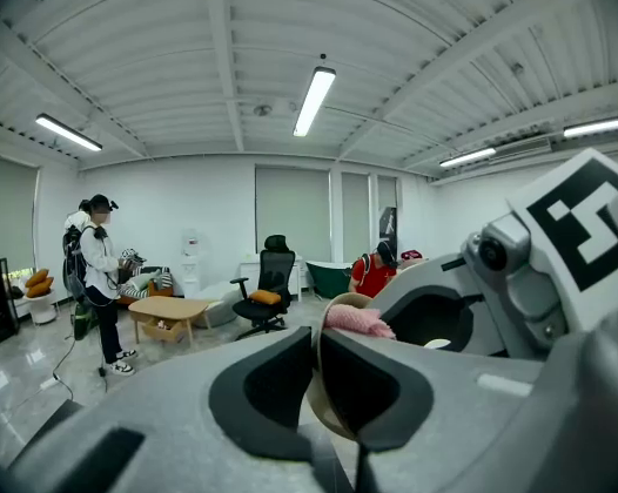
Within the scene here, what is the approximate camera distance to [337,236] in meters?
3.628

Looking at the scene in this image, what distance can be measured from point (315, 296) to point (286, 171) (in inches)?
98.60

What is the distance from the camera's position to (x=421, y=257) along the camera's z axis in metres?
3.255

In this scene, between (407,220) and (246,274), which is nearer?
(246,274)

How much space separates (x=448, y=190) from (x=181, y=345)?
245.01 inches

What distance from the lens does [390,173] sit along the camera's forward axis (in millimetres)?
3922

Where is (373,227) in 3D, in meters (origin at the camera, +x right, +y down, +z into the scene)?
(1.474, -0.444, 3.921)

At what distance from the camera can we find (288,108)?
1.672 meters

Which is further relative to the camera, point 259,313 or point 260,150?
point 260,150

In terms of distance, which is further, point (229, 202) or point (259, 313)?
point (229, 202)

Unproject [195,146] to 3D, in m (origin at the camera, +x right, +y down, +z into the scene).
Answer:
(-2.026, -1.756, 2.586)

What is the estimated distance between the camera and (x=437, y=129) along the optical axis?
7.192 ft

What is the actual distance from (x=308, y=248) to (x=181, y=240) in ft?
7.633

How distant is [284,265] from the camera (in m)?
2.058

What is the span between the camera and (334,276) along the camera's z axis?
2.932 m

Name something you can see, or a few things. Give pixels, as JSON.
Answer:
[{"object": "bowl", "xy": [329, 413]}]

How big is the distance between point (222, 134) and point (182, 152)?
824mm

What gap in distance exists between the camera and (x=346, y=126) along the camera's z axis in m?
2.481
